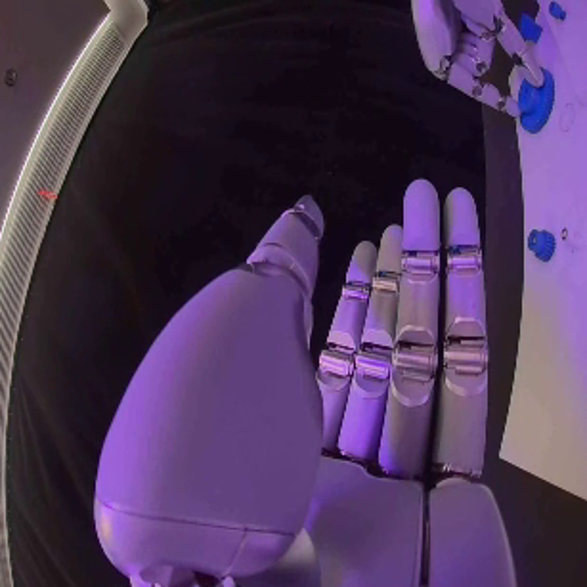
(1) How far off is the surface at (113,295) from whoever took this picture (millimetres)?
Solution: 695 millimetres.
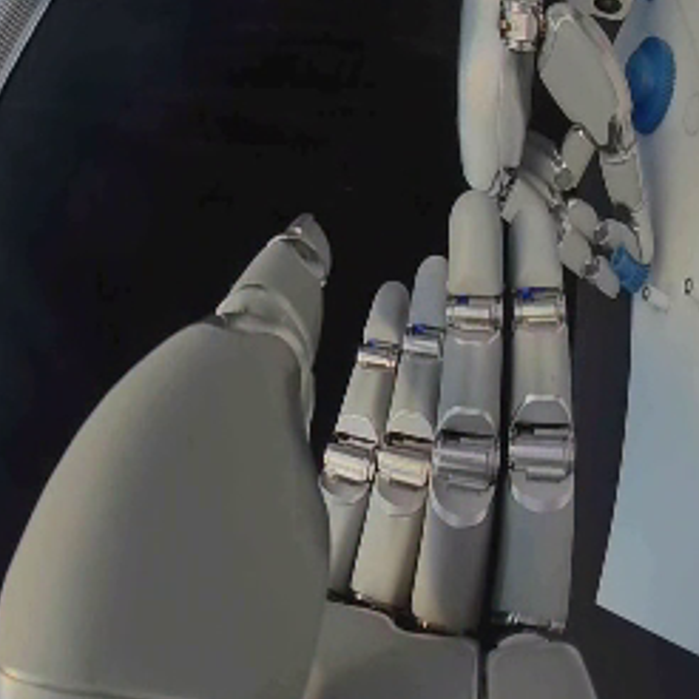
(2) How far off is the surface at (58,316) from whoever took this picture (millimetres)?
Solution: 636 millimetres.
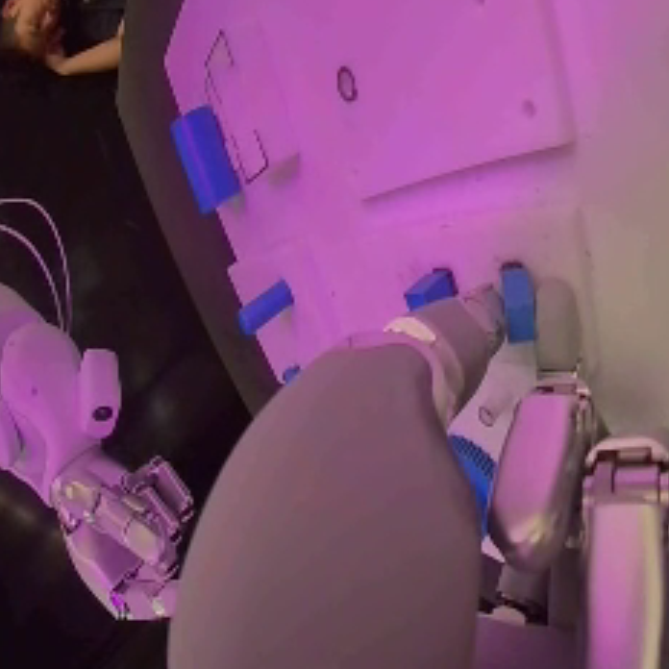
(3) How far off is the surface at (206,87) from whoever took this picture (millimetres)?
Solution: 271 millimetres.
